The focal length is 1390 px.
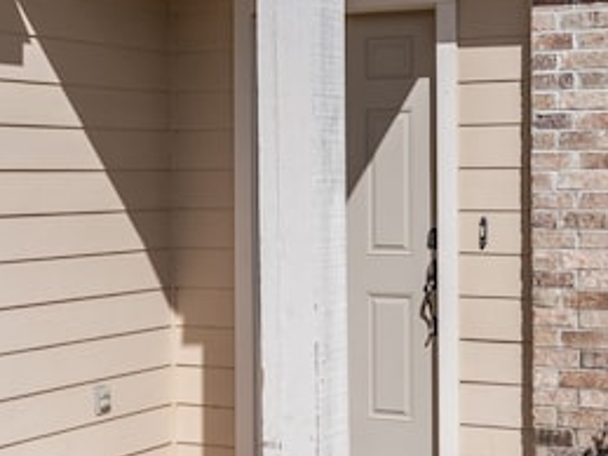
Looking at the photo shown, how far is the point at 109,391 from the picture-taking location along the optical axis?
21.4ft

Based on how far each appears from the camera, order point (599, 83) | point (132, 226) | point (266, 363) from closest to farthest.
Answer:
1. point (266, 363)
2. point (599, 83)
3. point (132, 226)

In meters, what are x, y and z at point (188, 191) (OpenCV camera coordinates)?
(-0.55, -0.18, 6.85)

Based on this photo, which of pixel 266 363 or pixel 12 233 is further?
pixel 12 233

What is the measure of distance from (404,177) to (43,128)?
159cm

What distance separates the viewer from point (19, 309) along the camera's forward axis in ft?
19.8

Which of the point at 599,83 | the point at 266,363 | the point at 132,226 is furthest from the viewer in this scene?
the point at 132,226

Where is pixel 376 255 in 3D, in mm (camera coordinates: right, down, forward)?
(337, 125, 6465)

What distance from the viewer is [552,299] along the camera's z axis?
5671 mm

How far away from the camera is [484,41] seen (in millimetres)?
6036

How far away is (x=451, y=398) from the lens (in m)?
6.15

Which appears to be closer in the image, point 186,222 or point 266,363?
point 266,363

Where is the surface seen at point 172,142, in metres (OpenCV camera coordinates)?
(-0.63, -0.42, 6.88)

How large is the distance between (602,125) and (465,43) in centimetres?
85

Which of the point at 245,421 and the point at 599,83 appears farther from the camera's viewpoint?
the point at 245,421

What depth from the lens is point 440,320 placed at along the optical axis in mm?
6176

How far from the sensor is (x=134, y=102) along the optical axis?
263 inches

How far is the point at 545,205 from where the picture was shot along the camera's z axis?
5.67 m

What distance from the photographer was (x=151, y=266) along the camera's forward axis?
6765 mm

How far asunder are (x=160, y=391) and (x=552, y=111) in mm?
2429

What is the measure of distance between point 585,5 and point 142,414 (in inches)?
112

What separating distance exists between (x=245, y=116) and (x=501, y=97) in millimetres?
1311

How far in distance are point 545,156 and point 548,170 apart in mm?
59
